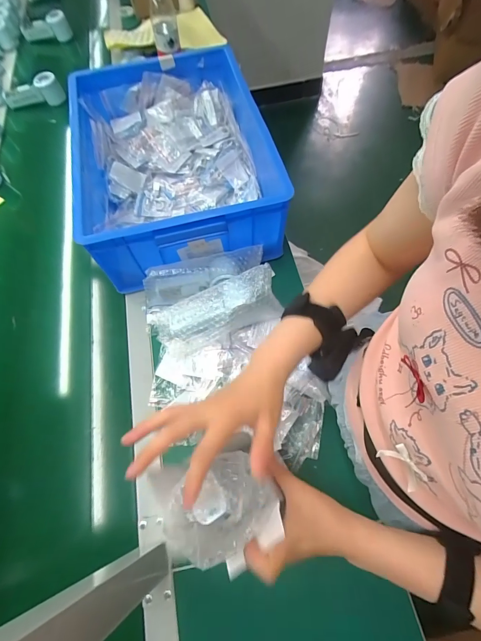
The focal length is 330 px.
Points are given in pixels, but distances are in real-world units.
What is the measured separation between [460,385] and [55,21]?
1384mm

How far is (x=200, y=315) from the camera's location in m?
0.53

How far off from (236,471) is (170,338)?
0.969 feet

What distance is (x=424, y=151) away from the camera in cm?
23.4

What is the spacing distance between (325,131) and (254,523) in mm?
2235

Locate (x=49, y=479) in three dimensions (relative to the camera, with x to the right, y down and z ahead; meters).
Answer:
(-0.517, 0.429, 0.880)

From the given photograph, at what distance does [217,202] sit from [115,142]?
259 millimetres

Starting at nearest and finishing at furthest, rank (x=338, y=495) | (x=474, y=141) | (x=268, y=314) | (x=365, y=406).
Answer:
1. (x=474, y=141)
2. (x=365, y=406)
3. (x=338, y=495)
4. (x=268, y=314)

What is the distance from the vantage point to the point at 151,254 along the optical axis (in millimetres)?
539

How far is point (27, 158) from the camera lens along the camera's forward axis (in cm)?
93.1

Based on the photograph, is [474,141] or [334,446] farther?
[334,446]

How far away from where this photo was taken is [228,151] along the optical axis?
0.68 m

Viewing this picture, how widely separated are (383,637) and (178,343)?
1.679 feet

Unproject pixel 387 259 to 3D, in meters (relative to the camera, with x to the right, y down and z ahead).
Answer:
(0.151, -0.062, 0.334)

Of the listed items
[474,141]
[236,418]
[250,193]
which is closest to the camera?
[474,141]

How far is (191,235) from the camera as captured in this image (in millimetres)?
511

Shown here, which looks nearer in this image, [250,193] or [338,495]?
[338,495]

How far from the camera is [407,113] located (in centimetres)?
203.3

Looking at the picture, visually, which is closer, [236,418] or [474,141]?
[474,141]

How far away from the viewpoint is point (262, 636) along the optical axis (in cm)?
45.1

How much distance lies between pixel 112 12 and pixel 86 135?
0.75 metres

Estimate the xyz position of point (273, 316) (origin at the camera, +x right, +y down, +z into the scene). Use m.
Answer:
(0.058, -0.007, 0.563)

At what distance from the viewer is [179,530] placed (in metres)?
0.25
